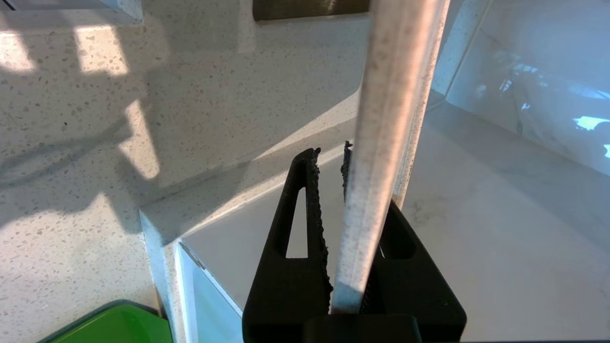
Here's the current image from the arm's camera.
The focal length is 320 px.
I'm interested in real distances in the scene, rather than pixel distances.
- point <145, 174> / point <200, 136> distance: 6.1 cm.
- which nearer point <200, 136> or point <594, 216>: Point <200, 136>.
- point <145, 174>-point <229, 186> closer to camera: Point <145, 174>.
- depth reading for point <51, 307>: 28.8 cm.
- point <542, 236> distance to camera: 39.2 cm.
